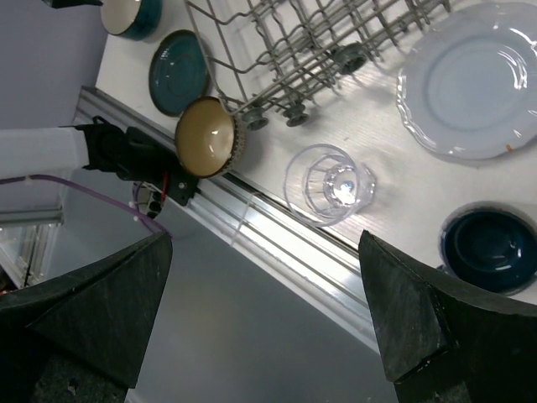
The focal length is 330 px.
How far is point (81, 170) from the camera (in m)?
0.723
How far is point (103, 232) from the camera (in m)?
0.684
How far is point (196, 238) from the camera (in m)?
0.544
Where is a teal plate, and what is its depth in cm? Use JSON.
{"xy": [178, 70], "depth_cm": 55.1}
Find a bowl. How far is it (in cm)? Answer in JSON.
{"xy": [132, 20], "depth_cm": 52.3}
